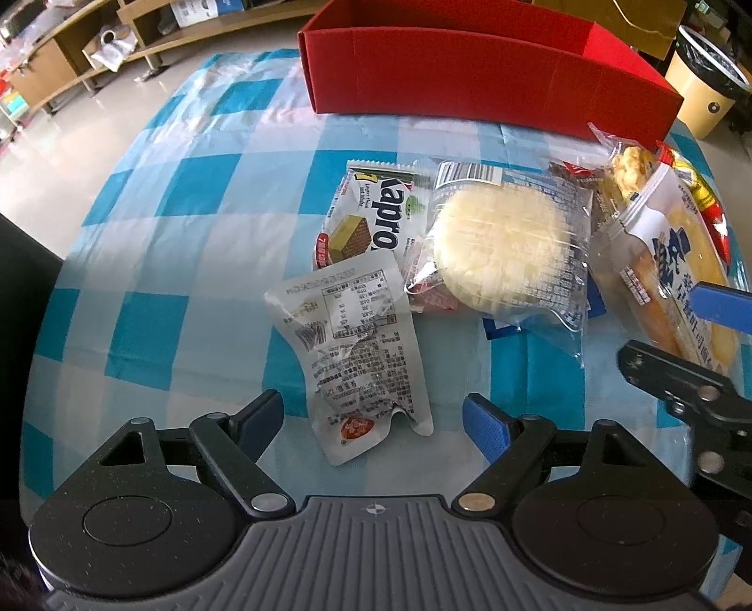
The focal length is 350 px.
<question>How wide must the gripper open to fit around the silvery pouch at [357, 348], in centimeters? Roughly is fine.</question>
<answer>Looks like 6 cm.</answer>
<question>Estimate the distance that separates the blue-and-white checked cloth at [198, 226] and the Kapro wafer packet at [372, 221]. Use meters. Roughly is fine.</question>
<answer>Best guess: 0.12 m.</answer>
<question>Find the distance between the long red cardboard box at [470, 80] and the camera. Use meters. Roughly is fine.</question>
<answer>It's about 0.19 m away.</answer>
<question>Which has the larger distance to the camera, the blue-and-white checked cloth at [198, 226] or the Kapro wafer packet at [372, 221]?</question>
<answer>The blue-and-white checked cloth, I'd say.</answer>
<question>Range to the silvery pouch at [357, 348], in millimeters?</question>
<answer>The camera is 154 mm from the silvery pouch at [357, 348].</answer>
